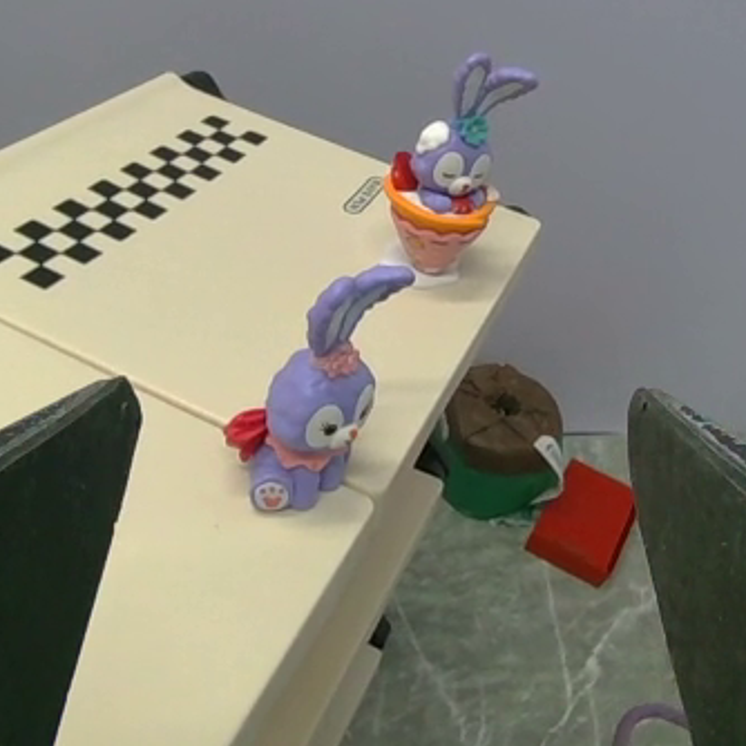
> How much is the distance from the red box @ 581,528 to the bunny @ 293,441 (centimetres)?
About 66.3 cm, straight-line.
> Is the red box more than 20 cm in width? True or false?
False.
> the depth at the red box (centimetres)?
It's about 86.6 cm away.
